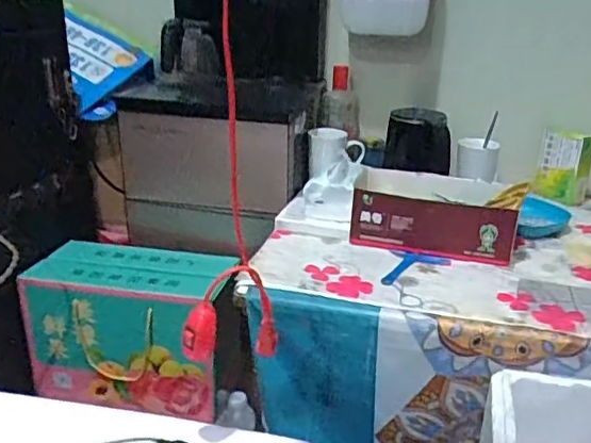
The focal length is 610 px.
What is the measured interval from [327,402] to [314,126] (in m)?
0.557

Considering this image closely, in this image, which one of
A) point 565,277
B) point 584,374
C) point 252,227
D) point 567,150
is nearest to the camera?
point 584,374

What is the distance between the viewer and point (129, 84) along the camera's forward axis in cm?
120.8

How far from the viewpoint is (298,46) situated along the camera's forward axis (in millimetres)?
1116

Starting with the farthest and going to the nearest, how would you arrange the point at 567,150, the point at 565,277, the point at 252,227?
the point at 567,150 → the point at 252,227 → the point at 565,277

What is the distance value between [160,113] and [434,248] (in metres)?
0.504

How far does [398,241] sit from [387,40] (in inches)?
15.16

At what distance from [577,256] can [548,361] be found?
262 mm

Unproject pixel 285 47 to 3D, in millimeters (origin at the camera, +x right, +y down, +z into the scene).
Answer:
(-17, -314, 1102)

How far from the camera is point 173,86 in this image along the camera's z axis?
114.5 centimetres

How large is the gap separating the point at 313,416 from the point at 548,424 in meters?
0.317

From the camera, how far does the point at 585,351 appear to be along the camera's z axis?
73.3 centimetres

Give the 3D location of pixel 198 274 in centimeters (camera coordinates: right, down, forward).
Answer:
(-15.9, 8.7, 101.6)

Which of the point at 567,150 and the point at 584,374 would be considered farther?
the point at 567,150

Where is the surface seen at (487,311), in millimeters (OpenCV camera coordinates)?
(250, 118, 782)

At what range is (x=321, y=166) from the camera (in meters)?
1.117

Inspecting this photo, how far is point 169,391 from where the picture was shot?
1021mm

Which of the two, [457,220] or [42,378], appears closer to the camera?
[457,220]

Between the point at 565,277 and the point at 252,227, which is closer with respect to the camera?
the point at 565,277

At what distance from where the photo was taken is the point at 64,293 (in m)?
0.977

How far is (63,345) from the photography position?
1.016m

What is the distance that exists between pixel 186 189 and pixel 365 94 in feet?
1.384

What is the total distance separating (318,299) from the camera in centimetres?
81.2
